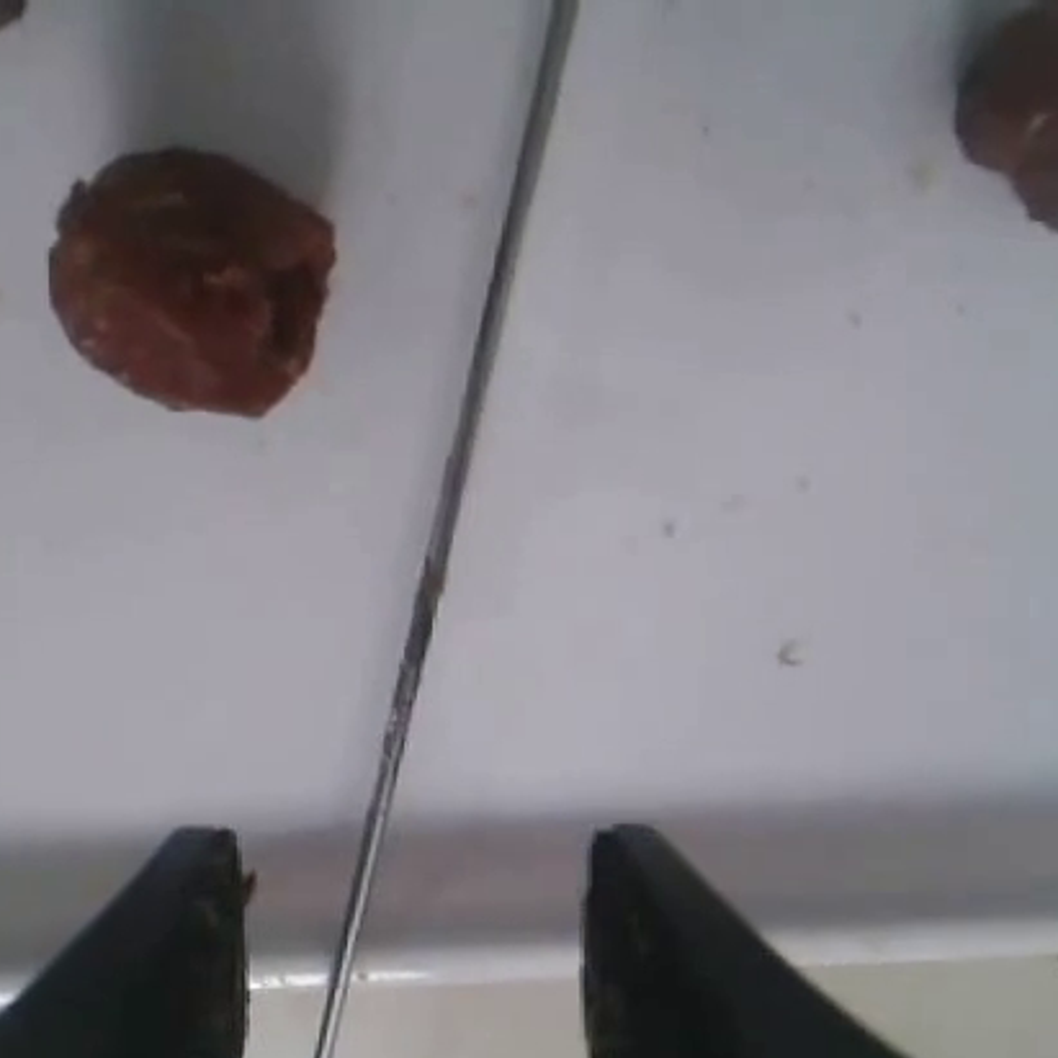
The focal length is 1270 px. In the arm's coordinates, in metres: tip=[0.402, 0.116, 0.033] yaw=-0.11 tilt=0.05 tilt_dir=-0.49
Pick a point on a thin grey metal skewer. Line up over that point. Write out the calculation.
Thin grey metal skewer: pixel (387, 765)
Spot straight below the gripper: (401, 709)
Error right in the image ≈ -0.001 m
Error up in the image ≈ -0.007 m
Image right, in the arm's axes = (cos(yaw), sin(yaw)) = (cos(-0.11), sin(-0.11)) = (0.994, -0.110)
Image up, in the arm's axes = (-sin(yaw), cos(yaw)) = (0.110, 0.994)
Move = error right · image right + error up · image up = -0.001 · (0.994, -0.110) + (-0.007) · (0.110, 0.994) = (-0.002, -0.007) m
Target = tip + move = (0.402, 0.116) + (-0.002, -0.007) = (0.400, 0.109) m
Length of the move = √((-0.002)² + (-0.007)²) = 0.007 m
Lined up before moving (within 0.02 m)? 0.007 < 0.02, so yes
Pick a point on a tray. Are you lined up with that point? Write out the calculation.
Tray: pixel (843, 580)
Spot straight below the gripper: (401, 709)
Error right in the image ≈ 0.055 m
Error up in the image ≈ 0.018 m
Image right, in the arm's axes = (cos(yaw), sin(yaw)) = (cos(-0.11), sin(-0.11)) = (0.994, -0.110)
Image up, in the arm's axes = (-sin(yaw), cos(yaw)) = (0.110, 0.994)
Move = error right · image right + error up · image up = 0.055 · (0.994, -0.110) + 0.018 · (0.110, 0.994) = (0.057, 0.012) m
Target = tip + move = (0.402, 0.116) + (0.057, 0.012) = (0.459, 0.128) m
Length of the move = √(0.057² + 0.012²) = 0.058 m
Lined up (within 0.02 m)? 0.058 ≥ 0.02, so no
